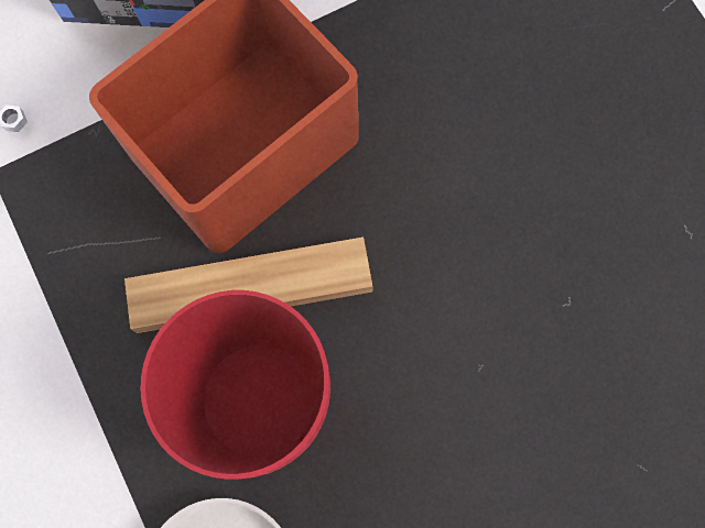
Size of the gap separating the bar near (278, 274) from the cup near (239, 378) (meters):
0.012 m
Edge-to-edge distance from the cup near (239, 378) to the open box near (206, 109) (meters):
0.033 m
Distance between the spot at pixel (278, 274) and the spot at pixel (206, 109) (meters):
0.079 m
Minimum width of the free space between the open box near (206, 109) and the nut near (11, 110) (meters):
0.046 m
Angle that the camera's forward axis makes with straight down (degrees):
14 deg
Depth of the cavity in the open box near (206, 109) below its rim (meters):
0.052 m
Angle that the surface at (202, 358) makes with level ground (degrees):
80 deg
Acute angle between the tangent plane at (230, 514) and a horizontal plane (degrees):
0 deg
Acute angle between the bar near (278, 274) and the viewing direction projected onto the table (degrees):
84 deg
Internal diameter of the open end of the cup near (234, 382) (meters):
0.055 m
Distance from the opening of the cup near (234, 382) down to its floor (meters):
0.063 m
